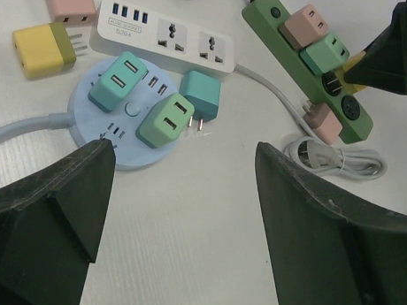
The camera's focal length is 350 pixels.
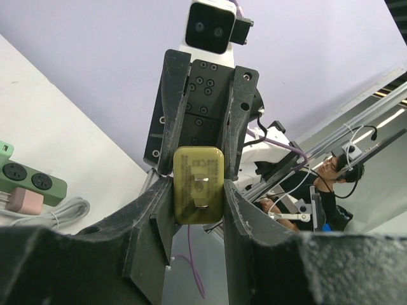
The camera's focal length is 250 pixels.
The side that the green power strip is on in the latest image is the left.
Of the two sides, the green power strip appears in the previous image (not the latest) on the right.
